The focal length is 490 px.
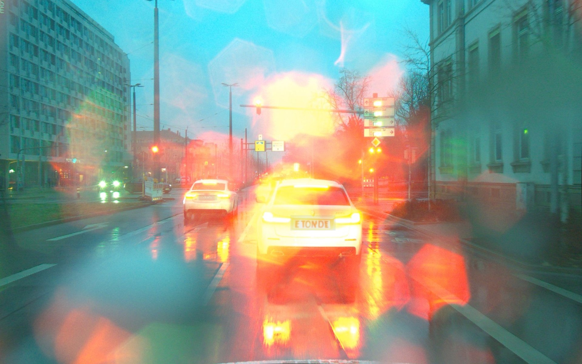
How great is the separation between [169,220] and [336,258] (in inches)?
426

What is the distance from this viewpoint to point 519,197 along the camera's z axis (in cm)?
1933

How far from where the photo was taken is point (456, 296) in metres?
6.57

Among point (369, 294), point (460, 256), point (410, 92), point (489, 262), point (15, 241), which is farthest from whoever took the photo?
point (410, 92)

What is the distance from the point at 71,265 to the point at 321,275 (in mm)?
4380

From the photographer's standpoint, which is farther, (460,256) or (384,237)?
(460,256)

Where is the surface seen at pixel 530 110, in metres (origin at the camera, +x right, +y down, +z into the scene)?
(9.17, -2.54, 19.13)

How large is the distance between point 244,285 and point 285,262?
2.32 feet

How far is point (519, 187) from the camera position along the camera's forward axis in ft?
63.4

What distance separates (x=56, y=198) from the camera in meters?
34.2

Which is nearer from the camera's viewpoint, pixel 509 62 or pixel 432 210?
pixel 432 210

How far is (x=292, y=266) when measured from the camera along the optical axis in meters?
7.50

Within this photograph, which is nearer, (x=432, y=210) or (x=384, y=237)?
(x=384, y=237)

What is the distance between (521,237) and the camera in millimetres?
9511

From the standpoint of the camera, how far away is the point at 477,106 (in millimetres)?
24144

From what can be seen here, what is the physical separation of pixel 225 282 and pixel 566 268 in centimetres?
567

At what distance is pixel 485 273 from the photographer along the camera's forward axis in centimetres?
819

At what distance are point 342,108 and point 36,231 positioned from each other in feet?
62.3

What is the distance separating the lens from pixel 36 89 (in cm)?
7803

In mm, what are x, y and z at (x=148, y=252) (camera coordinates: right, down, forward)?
(-3024, 1433, 10053)

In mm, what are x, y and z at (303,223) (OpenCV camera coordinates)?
(118, 660, 7567)

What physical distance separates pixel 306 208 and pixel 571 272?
4533 mm

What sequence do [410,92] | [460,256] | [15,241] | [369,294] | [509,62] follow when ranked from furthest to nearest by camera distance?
[410,92] → [509,62] → [15,241] → [460,256] → [369,294]
